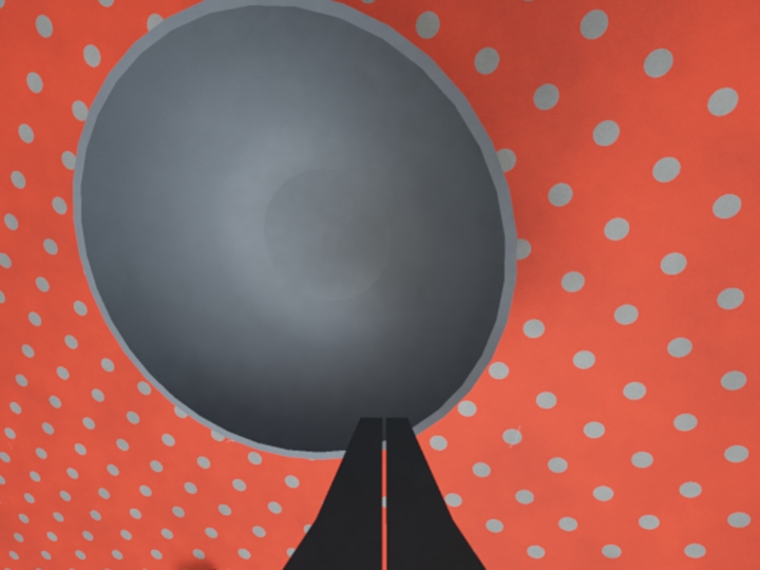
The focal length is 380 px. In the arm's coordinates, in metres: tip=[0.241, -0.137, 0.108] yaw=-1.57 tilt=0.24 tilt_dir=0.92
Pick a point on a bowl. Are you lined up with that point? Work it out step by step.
Bowl: pixel (293, 224)
Where the gripper would land: (405, 357)
Error right in the image ≈ -0.050 m
Error up in the image ≈ 0.047 m
Image right, in the arm's axes = (cos(yaw), sin(yaw)) = (cos(-1.57), sin(-1.57)) = (0.001, -1.000)
Image up, in the arm's axes = (-sin(yaw), cos(yaw)) = (1.000, 0.001)
Move = error right × image right + error up × image up = -0.050 × (0.001, -1.000) + 0.047 × (1.000, 0.001) = (0.047, 0.050) m
New position = tip + move = (0.241, -0.137) + (0.047, 0.050) = (0.288, -0.087) m
Distance to move = √(0.047² + 0.050²) = 0.069 m
Lined up (within 0.02 m)? 0.069 ≥ 0.02, so no
